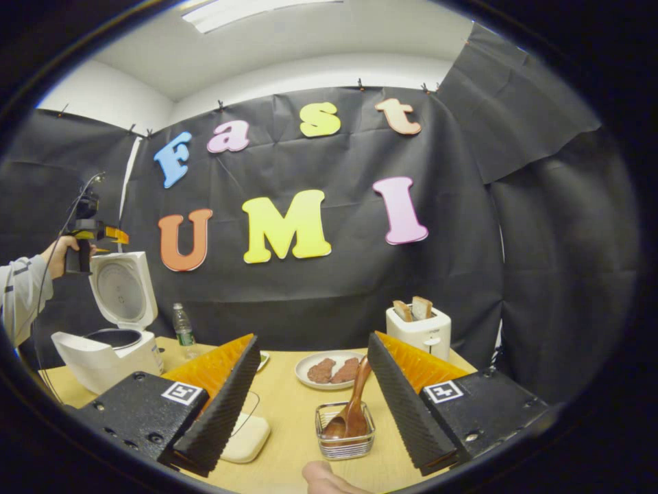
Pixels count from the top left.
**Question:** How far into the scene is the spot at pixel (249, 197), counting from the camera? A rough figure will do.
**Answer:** 91 cm.

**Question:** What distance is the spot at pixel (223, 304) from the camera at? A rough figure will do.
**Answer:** 83 cm.

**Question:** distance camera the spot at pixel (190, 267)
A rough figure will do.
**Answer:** 84 cm.

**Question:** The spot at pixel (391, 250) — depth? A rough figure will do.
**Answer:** 82 cm.

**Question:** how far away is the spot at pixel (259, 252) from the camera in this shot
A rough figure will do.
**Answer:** 87 cm.

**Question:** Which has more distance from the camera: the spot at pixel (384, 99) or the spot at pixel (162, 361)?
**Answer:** The spot at pixel (384, 99).

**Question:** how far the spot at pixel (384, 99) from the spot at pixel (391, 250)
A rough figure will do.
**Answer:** 97 cm.

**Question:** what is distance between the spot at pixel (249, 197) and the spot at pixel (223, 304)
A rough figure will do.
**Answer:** 55 cm.

